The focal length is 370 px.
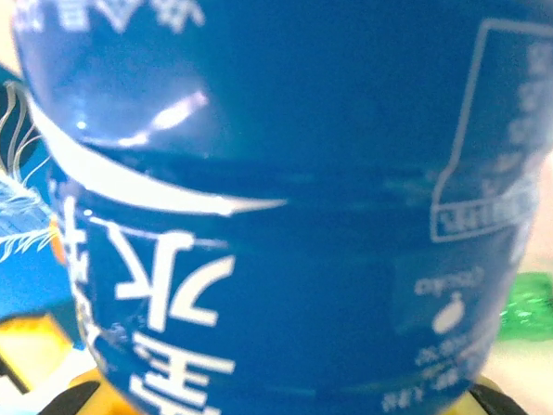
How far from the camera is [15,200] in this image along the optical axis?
0.641 m

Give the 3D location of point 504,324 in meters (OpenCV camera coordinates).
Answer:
(0.208, 0.107, 0.327)

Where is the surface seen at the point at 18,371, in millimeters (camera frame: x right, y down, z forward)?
(-193, 123, 269)

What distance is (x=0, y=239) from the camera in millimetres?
623

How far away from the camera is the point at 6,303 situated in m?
0.641

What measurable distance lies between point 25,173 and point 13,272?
0.180 metres

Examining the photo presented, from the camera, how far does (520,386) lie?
1.094 feet

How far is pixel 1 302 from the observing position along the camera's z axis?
2.081ft

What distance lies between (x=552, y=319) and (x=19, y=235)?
782 millimetres

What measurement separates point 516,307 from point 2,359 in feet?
1.388

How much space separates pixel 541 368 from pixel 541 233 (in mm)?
141

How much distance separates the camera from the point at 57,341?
262 millimetres

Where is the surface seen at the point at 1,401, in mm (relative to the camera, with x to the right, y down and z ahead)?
(-209, 148, 274)

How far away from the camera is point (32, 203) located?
66.8 cm

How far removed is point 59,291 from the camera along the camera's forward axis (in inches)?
28.07

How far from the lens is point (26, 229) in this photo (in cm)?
66.2
